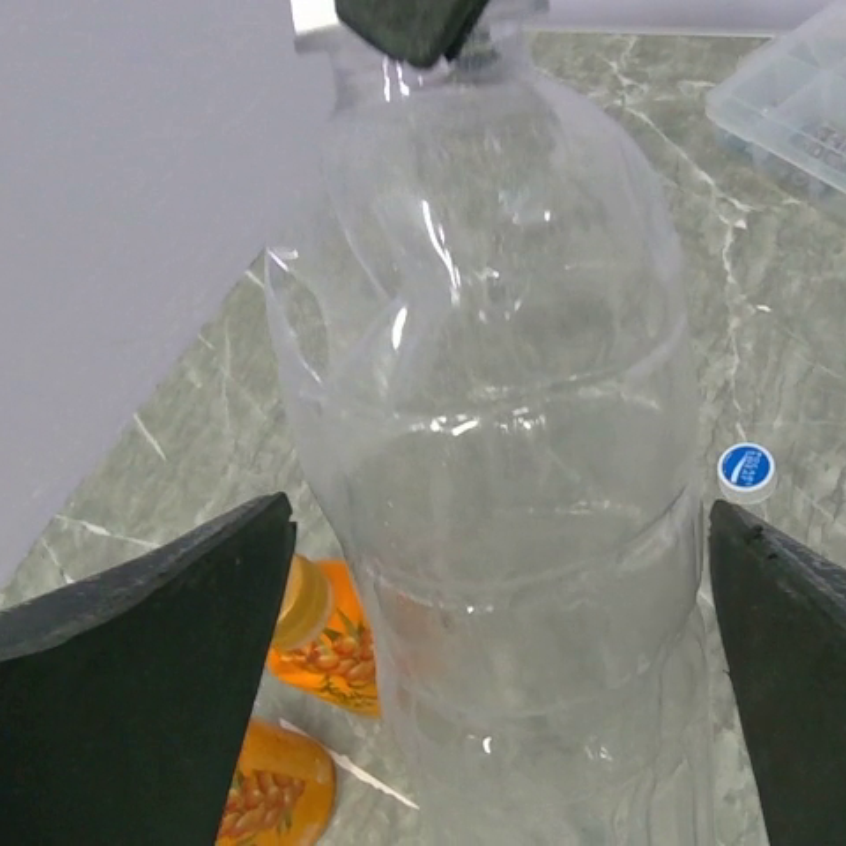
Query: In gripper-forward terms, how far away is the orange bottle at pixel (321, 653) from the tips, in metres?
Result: 0.054 m or so.
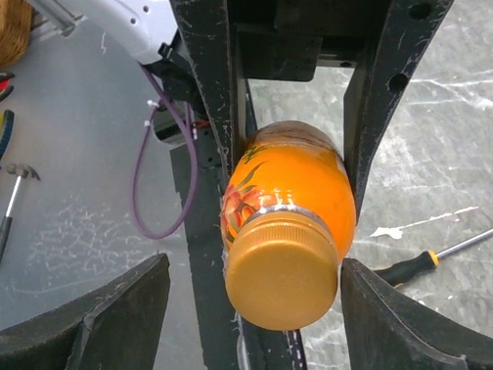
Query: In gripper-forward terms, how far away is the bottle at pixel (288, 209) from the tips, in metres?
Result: 0.023 m or so.
